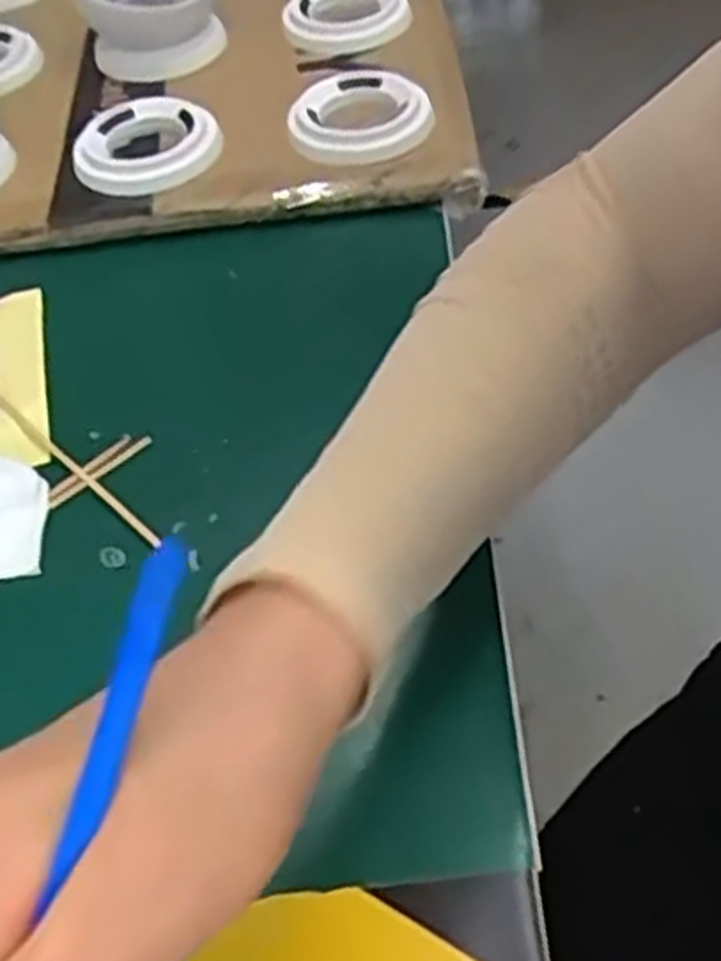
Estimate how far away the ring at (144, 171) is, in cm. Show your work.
Opposite edges: (73, 170), (217, 122)
Actual size ≈ 7.5 cm
Apparent size = √((217 - 73)² + (170 - 122)²) = 152 px
Focal length ≈ 1100 px
Distance from the camera = focal length · actual size / apparent size = 1100 · 7.5 / 152 = 54.3 cm
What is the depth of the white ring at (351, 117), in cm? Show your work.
Opposite edges: (288, 131), (432, 105)
Actual size ≈ 7.2 cm
Apparent size = √((432 - 288)² + (131 - 105)²) = 146 px
Distance from the camera = focal length · actual size / apparent size = 1100 · 7.2 / 146 = 54.2 cm
